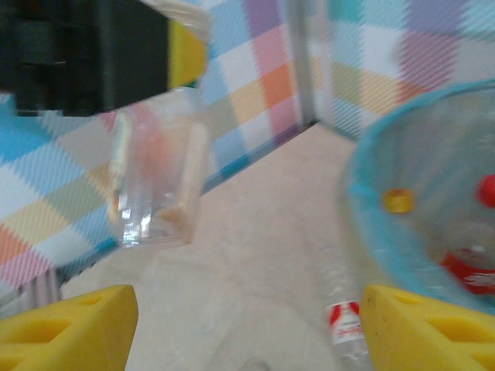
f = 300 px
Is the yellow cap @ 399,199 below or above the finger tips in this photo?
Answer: above
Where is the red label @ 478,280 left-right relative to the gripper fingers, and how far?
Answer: 0.223m to the right
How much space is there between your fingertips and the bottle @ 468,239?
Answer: 0.304m
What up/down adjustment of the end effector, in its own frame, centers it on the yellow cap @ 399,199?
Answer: 0.080m down
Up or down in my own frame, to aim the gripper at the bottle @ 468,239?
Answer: down
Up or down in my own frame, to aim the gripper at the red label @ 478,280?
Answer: down
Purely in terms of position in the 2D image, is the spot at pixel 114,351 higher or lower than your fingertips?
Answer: lower
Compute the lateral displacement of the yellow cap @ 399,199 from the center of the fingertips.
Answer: 0.161m to the right
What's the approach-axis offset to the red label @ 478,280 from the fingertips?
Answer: 0.153m
